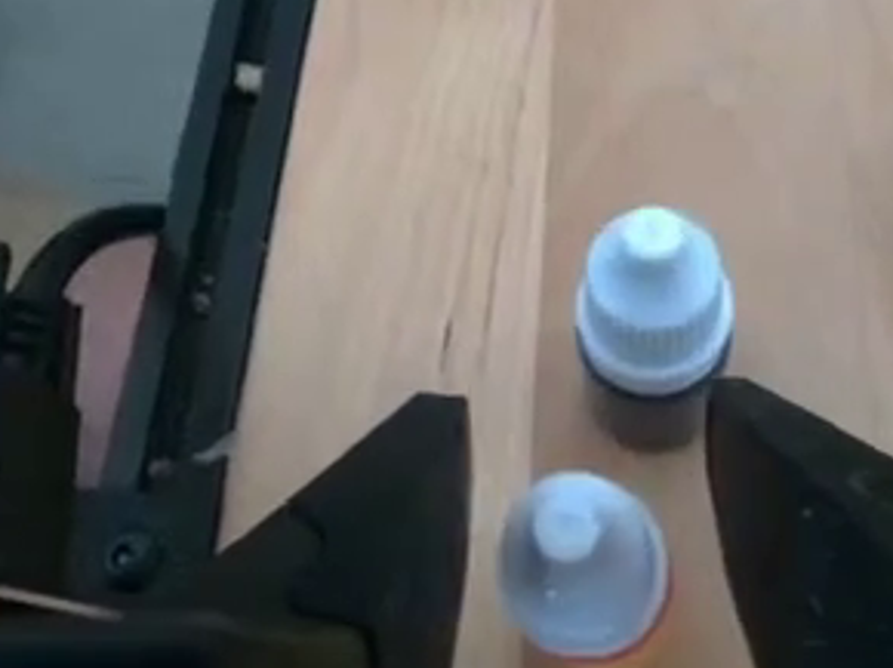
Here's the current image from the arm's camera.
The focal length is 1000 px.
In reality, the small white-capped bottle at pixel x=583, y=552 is 18 mm wide.
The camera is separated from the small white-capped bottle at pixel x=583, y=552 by 92 mm.
